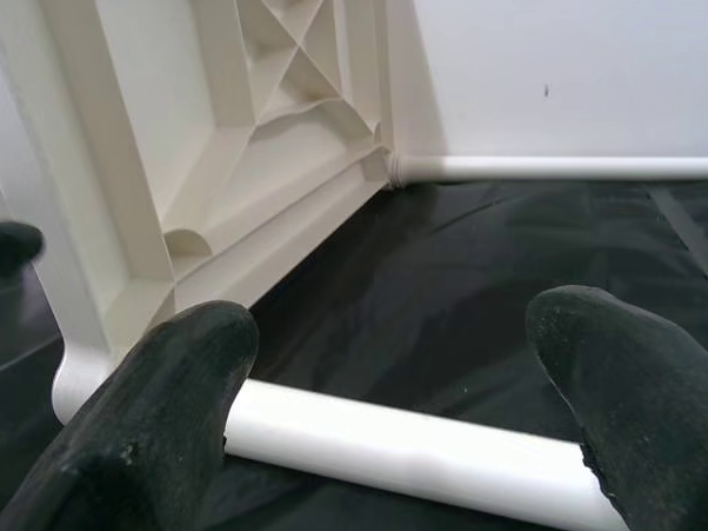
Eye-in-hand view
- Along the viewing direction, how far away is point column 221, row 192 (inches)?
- 12.3 inches
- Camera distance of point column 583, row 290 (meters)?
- 0.092 meters
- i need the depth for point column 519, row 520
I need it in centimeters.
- 19.5 centimeters
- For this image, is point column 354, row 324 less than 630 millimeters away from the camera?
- Yes
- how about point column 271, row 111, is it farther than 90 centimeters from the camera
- No
